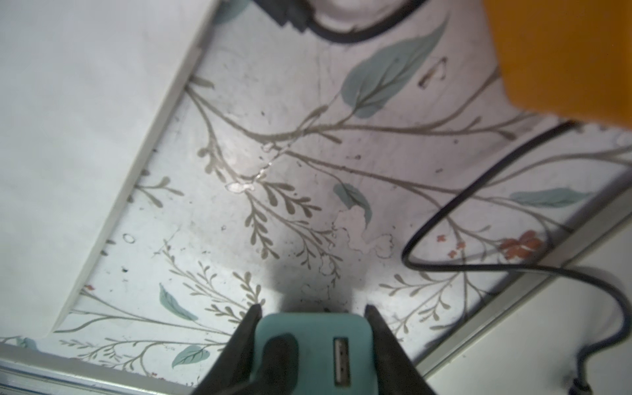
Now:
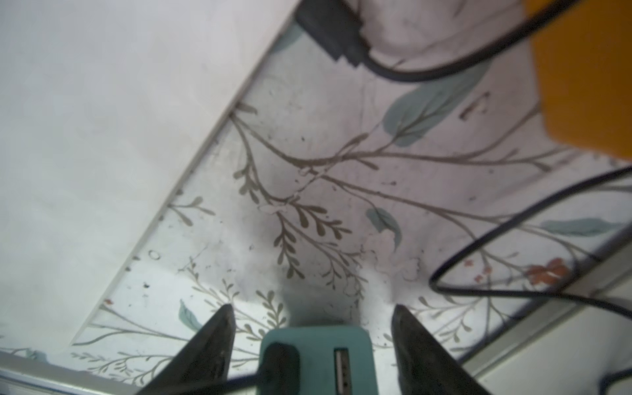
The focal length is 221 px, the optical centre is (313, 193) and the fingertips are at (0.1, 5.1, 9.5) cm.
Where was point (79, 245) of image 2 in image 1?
[48, 226]
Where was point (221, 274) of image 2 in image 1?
[196, 256]
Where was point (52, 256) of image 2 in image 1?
[22, 240]
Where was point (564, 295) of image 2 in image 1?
[536, 267]
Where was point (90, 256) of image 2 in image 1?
[58, 239]
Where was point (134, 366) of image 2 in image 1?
[123, 352]
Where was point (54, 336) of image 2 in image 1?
[35, 323]
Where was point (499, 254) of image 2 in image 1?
[471, 228]
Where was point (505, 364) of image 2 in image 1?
[482, 339]
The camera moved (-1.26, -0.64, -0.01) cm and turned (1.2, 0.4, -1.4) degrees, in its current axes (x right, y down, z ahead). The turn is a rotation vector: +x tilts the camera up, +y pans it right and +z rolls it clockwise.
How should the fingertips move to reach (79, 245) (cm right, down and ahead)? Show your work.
Match in image 1: (48, 226)
Lens distortion: small
Corrected for the turn = (48, 226) rotated by (-1.2, -0.4, 1.4) degrees = (43, 224)
Disparity in x = 43 − 79 = -36 px
Pixels from centre = 43 − 313 = -270 px
Depth = (focal length × move right − pixels from centre × move ahead) / disparity = (221 × (-1.26) − (-270) × (-0.01)) / (-36) = (-278.46 − 2.7) / (-36) = -281.16 / (-36) = 7.8 cm
Right of the camera = (x − centre x) × depth / focal length = (79 − 313) × 7.8 / 221 = -8.3 cm
Down from the camera = (y − centre y) × depth / focal length = (245 − 193) × 7.8 / 221 = 1.8 cm
Offset = (right, down, depth) − fingertips = (-8.3, 1.8, 7.8) − (0.1, 5.1, 9.5) = (-8.4, -3.3, -1.7) cm
Would the fingertips close on that exact spot? no
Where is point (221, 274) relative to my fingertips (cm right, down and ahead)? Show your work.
Match in image 1: (196, 256)
Lens distortion: small
Corrected for the turn = (196, 256) rotated by (-1.2, -0.4, 1.4) degrees = (192, 258)
Disparity in x = 192 − 221 = -29 px
Pixels from centre = 192 − 313 = -121 px
Depth = (focal length × move right − pixels from centre × move ahead) / disparity = (221 × (-1.26) − (-121) × (-0.01)) / (-29) = (-278.46 − 1.21) / (-29) = -279.67 / (-29) = 9.6 cm
Right of the camera ≈ -4.0 cm
Down from the camera ≈ 3.3 cm
Offset = (right, down, depth) − fingertips = (-4.0, 3.3, 9.6) − (0.1, 5.1, 9.5) = (-4.1, -1.8, 0.1) cm
Would the fingertips close on that exact spot? maybe
